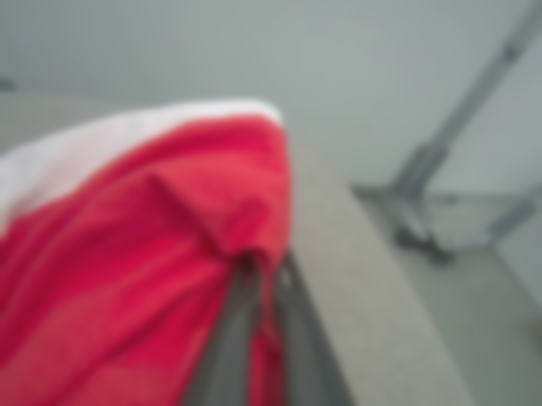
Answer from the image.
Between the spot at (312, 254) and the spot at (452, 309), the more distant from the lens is the spot at (452, 309).
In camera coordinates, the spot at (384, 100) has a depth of 668 millimeters.
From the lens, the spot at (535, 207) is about 630 millimeters away.
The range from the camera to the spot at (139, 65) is 520 millimeters.
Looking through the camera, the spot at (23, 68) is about 480 millimeters away.
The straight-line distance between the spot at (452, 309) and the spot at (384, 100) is 531 millimeters.
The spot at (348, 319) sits 165 millimeters from the camera.
